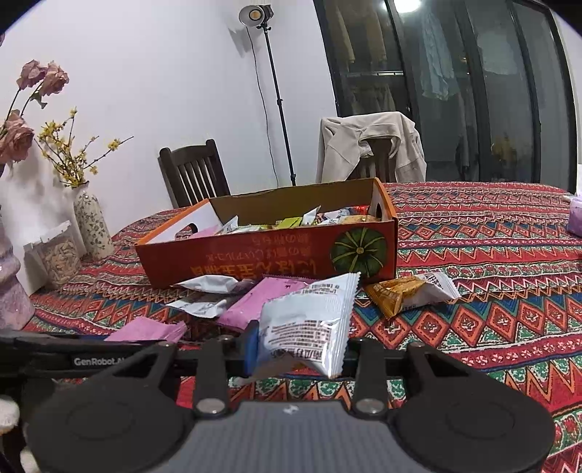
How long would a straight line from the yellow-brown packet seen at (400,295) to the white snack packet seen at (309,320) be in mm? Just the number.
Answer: 138
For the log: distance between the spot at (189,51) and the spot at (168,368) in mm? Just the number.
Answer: 1496
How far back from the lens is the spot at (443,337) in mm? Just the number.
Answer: 189
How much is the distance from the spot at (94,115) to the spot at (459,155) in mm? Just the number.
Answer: 2475
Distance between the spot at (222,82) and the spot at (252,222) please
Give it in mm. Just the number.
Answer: 1278
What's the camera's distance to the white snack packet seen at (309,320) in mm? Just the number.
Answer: 108
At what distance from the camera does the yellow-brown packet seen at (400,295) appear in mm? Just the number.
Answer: 217
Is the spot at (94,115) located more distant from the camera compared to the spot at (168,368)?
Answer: Yes.
